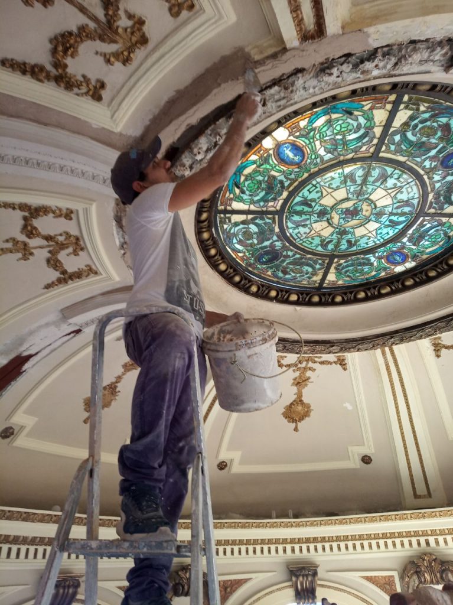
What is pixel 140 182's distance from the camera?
6.27 feet

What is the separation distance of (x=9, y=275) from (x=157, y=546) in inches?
114

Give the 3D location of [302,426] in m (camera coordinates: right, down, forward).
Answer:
(0.97, 1.57, 5.96)

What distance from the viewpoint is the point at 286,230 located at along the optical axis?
3801mm

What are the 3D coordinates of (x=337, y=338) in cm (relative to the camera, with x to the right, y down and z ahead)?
(111, 36, 468)

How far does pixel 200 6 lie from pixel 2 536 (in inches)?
168

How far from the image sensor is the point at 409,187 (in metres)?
3.47

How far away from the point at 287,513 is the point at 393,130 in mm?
4766

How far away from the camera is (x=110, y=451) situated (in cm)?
532

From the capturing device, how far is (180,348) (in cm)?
145

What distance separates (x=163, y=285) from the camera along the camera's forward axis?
1.68 meters

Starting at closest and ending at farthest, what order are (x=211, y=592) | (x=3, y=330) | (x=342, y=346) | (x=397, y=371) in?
(x=211, y=592) → (x=3, y=330) → (x=342, y=346) → (x=397, y=371)

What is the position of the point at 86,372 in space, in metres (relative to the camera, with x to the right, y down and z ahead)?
(-1.40, 0.70, 4.69)

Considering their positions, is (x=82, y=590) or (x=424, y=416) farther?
(x=424, y=416)

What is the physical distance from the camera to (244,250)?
12.9 ft

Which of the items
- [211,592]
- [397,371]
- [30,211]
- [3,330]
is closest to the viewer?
[211,592]

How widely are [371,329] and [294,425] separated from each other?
192cm

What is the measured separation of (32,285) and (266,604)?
4.33 m

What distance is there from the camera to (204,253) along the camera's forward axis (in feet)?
12.5

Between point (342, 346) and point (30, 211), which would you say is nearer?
point (30, 211)

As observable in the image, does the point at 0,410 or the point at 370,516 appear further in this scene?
the point at 370,516

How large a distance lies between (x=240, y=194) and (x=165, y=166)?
145 cm

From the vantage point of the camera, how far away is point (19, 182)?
2930 millimetres
